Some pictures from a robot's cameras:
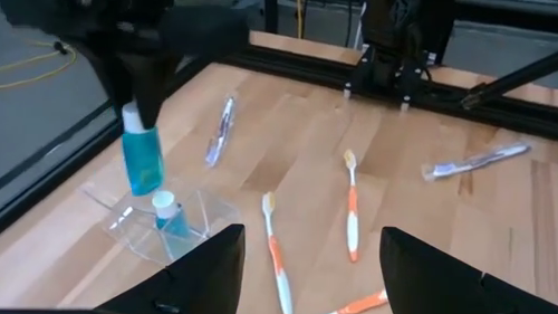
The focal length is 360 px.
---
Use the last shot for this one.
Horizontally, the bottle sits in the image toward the left.
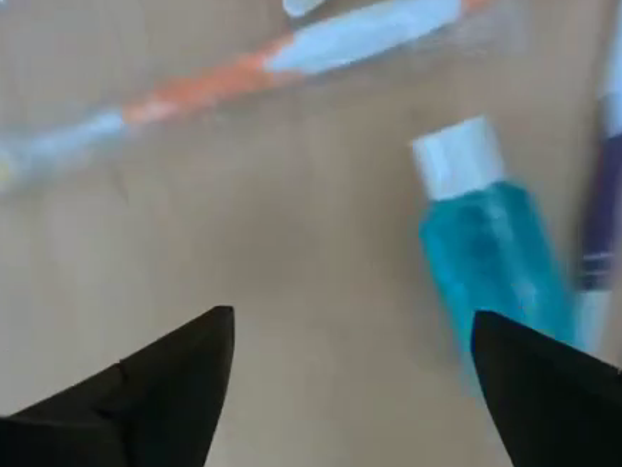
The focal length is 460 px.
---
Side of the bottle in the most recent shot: right.
